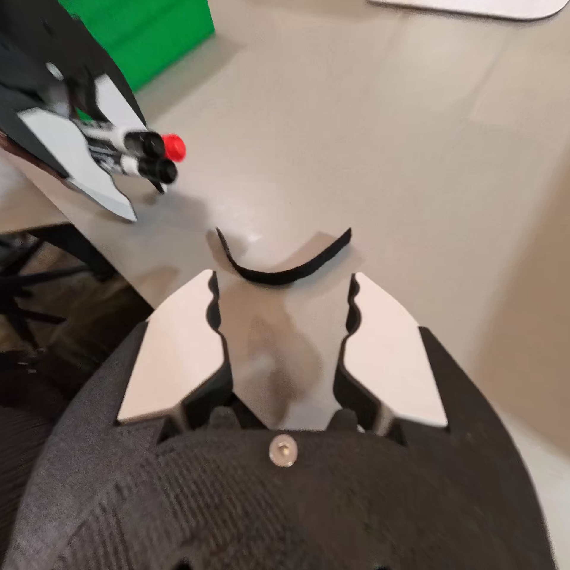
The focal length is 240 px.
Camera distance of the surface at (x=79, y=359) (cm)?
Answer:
It's 26.5 centimeters away.
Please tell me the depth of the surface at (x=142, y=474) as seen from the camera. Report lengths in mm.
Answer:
Depth: 47 millimeters.
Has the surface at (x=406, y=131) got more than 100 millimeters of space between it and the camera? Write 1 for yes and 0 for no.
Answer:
1
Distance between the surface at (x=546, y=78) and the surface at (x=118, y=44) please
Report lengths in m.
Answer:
Around 0.480 meters.
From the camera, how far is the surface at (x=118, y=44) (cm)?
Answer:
The surface at (x=118, y=44) sits about 30.7 centimeters away.
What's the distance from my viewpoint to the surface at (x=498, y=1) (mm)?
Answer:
Maybe 268 millimeters.
